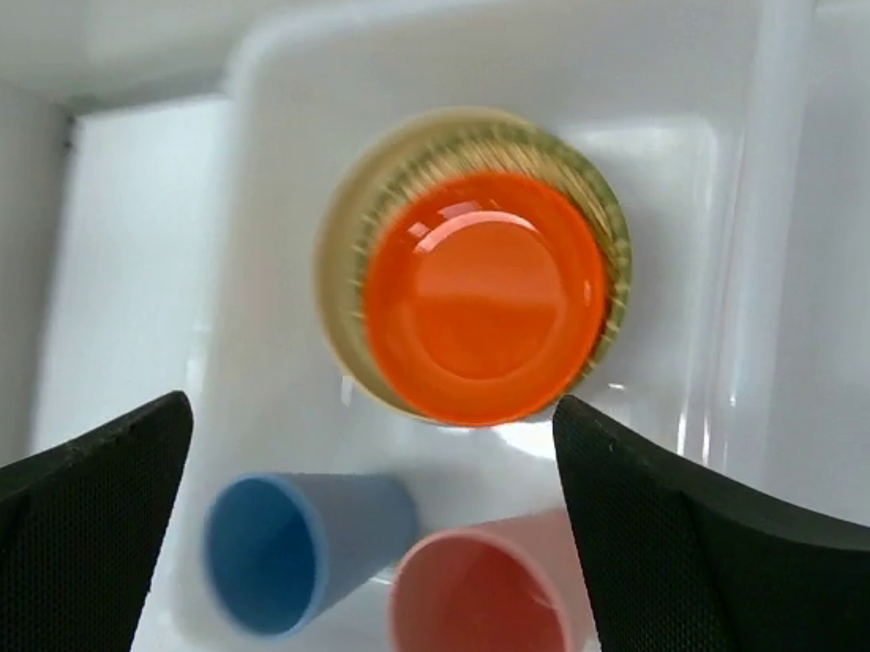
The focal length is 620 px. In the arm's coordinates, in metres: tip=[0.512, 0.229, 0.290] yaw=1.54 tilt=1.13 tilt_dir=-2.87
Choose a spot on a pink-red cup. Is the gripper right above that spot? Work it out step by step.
Pink-red cup: pixel (491, 611)
Spot straight below the gripper: (622, 423)
Offset right in the picture ≈ -0.046 m
Offset up in the picture ≈ -0.092 m
Picture right, in the arm's axes = (cos(yaw), sin(yaw)) = (cos(1.54), sin(1.54)) = (0.031, 1.000)
Picture up, in the arm's axes = (-sin(yaw), cos(yaw)) = (-1.000, 0.031)
Move = offset right · picture right + offset up · picture up = -0.046 · (0.031, 1.000) + (-0.092) · (-1.000, 0.031) = (0.091, -0.049) m
Goal = tip + move = (0.512, 0.229) + (0.091, -0.049) = (0.603, 0.180) m
Length of the move = √(0.091² + (-0.049)²) = 0.103 m
Lined up (within 0.02 m)? 0.103 ≥ 0.02, so no
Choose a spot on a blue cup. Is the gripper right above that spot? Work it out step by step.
Blue cup: pixel (294, 540)
Spot straight below the gripper: (622, 423)
Offset right in the picture ≈ -0.184 m
Offset up in the picture ≈ -0.073 m
Picture right, in the arm's axes = (cos(yaw), sin(yaw)) = (cos(1.54), sin(1.54)) = (0.031, 1.000)
Picture up, in the arm's axes = (-sin(yaw), cos(yaw)) = (-1.000, 0.031)
Move = offset right · picture right + offset up · picture up = -0.184 · (0.031, 1.000) + (-0.073) · (-1.000, 0.031) = (0.067, -0.186) m
Goal = tip + move = (0.512, 0.229) + (0.067, -0.186) = (0.579, 0.043) m
Length of the move = √(0.067² + (-0.186)²) = 0.198 m
Lined up (within 0.02 m)? 0.198 ≥ 0.02, so no
